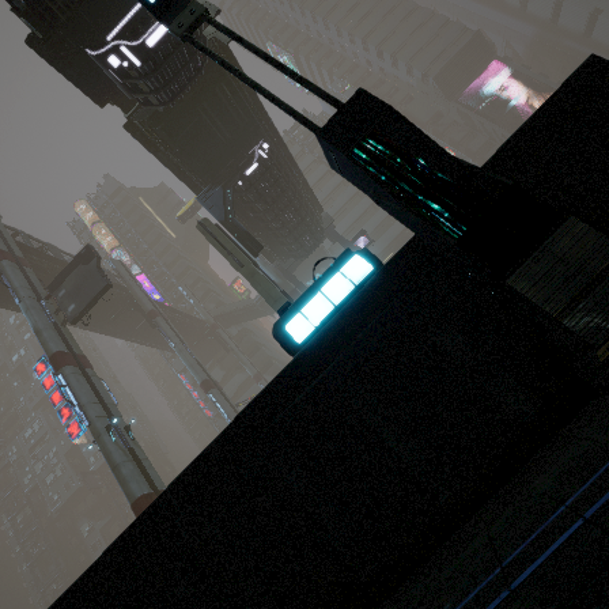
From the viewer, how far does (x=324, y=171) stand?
211 feet

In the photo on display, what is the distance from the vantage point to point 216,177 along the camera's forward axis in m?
22.7

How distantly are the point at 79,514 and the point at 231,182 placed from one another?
221ft

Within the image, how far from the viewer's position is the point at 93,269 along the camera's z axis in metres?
24.7

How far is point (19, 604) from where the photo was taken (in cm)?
7704

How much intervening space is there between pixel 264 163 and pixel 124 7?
10.8 metres

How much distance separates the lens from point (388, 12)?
66288mm

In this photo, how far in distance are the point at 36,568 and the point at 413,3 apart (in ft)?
343

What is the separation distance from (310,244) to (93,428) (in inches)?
754

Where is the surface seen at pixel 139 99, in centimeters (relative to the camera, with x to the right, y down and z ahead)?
(-632, -778, 1598)

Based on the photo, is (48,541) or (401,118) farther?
(48,541)

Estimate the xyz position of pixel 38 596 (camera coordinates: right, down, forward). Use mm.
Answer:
(-40887, 44534, 65810)

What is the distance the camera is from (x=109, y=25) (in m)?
13.1

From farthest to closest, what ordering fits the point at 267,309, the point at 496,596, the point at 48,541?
the point at 48,541 > the point at 267,309 > the point at 496,596

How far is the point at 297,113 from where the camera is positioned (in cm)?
421

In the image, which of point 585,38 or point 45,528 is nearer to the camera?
point 45,528

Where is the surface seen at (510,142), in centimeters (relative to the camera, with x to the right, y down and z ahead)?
(198, -158, 429)

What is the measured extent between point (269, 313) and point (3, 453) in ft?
185

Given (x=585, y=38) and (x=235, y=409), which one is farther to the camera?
(x=585, y=38)

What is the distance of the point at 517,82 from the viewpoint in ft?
209

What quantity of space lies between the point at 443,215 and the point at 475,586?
258 centimetres

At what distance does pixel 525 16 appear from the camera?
77.8m

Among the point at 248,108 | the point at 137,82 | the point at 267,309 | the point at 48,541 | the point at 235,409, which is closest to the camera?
the point at 137,82
